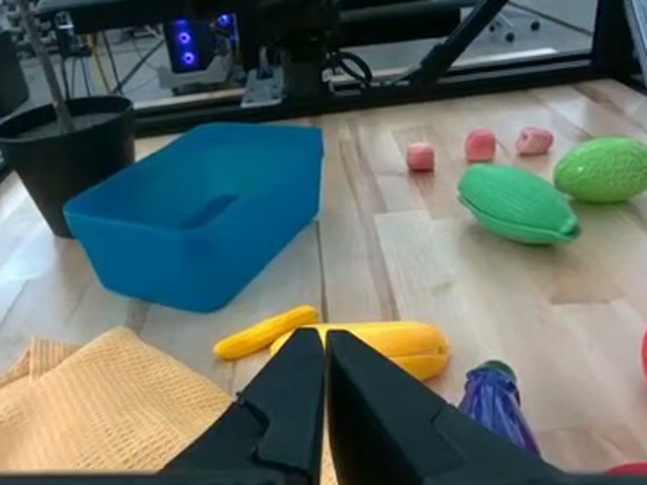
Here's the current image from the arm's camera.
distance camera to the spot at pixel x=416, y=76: 0.75m.
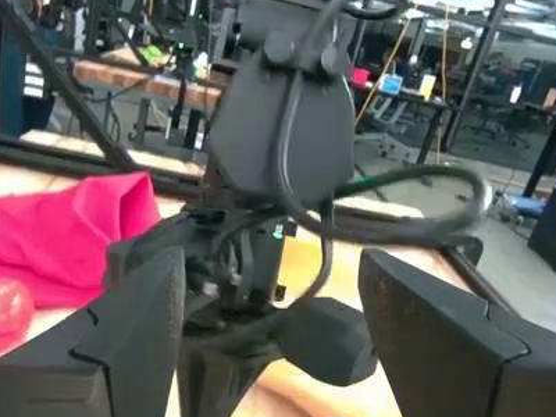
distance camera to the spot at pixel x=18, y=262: 0.42m.
